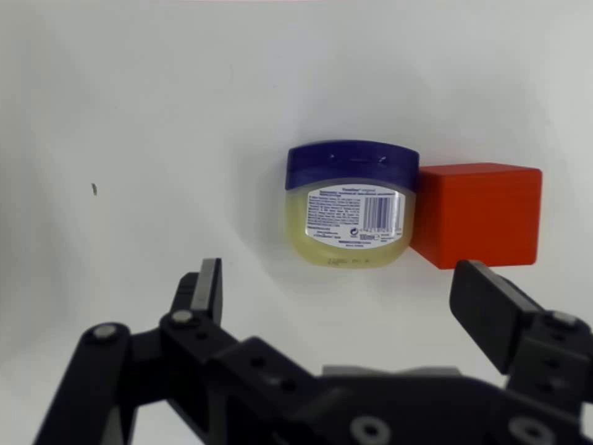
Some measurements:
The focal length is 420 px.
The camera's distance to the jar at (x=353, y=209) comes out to 22 centimeters.
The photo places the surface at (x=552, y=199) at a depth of 28 centimeters.
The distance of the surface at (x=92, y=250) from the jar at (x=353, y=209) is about 17 centimeters.
